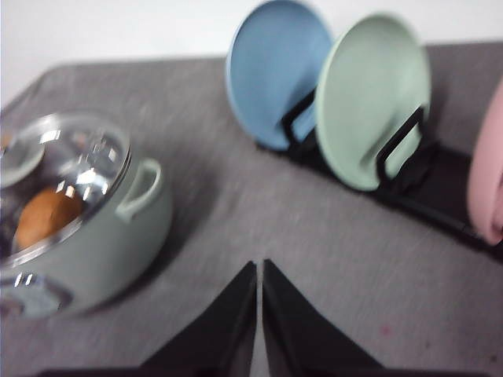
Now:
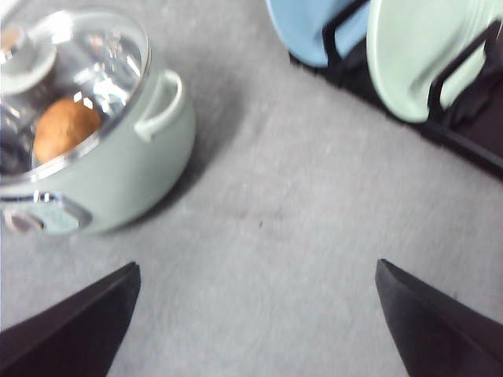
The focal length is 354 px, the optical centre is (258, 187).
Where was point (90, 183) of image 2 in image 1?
[73, 263]
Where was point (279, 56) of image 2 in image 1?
[247, 144]
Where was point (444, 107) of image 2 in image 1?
[391, 177]
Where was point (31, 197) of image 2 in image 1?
[11, 282]
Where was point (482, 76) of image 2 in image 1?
[419, 151]
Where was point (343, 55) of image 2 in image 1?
[300, 139]
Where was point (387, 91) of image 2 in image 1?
[341, 164]
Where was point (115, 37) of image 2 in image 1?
[99, 135]
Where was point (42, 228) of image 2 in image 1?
[21, 311]
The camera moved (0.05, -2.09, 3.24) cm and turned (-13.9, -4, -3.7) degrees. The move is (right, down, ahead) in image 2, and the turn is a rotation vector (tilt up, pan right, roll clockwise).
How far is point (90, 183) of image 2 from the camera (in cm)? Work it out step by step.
In image 1: (73, 263)
Lens distortion: small
Without the rotation = (73, 263) rotated by (13.9, 4, 3.7) degrees = (105, 164)
Shift in y = 164 - 183 = -19 px
Pixels from centre = 164 - 187 = -23 px
Depth = (focal length · move down - pixels from centre · move ahead) / shift = (354 · (-2.09) - (-23) · 3.24) / (-19) = (-739.86 - (-74.52)) / (-19) = -665.34 / (-19) = 35.0 cm
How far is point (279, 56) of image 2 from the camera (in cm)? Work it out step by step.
In image 1: (247, 144)
Lens distortion: small
Without the rotation = (247, 144) rotated by (13.9, 4, 3.7) degrees = (278, 52)
Shift in y = 52 - 56 = -4 px, too small to triangulate
Depth by eye ≈ 51.9 cm
